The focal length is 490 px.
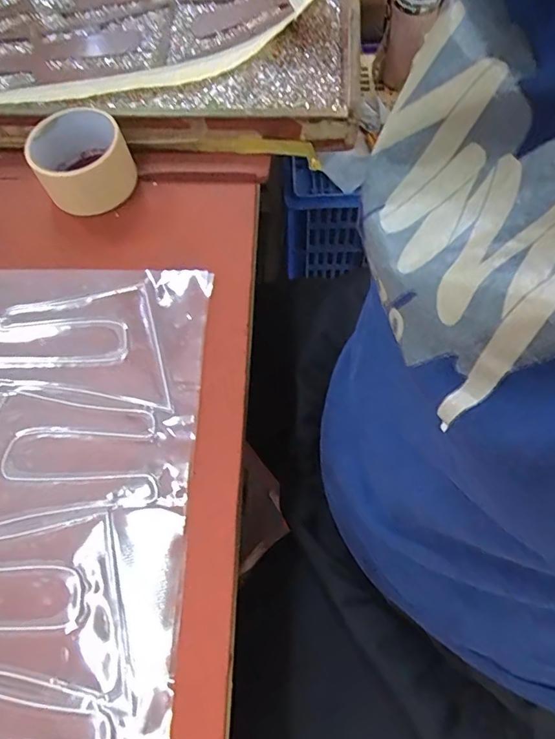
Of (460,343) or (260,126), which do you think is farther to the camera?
(260,126)

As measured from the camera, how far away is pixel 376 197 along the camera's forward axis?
21.2 centimetres

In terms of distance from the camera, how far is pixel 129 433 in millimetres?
376

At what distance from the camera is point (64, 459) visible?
14.60 inches

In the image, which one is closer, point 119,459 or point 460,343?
point 460,343

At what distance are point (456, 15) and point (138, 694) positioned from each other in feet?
1.264

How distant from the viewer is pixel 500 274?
167 millimetres

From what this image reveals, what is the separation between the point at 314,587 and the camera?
0.431 meters

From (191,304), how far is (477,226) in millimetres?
276

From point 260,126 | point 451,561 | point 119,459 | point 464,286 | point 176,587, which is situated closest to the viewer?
point 464,286

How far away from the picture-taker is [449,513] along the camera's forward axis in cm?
24.8

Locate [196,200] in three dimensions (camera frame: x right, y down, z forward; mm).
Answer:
(-82, -172, 497)

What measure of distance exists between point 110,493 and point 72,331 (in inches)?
5.85

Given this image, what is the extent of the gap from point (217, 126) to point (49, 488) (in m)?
0.360

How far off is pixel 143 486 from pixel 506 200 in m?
0.291

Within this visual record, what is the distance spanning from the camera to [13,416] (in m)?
0.385

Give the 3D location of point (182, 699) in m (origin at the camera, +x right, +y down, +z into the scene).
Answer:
(-0.059, 0.205, 0.303)

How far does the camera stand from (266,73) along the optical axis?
0.525 meters

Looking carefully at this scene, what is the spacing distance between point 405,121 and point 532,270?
81mm

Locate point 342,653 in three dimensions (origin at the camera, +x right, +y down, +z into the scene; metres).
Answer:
(0.055, 0.240, 0.414)

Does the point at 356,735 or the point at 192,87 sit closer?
the point at 356,735

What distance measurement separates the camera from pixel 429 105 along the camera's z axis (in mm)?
185

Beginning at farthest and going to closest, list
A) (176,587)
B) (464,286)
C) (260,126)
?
(260,126) → (176,587) → (464,286)
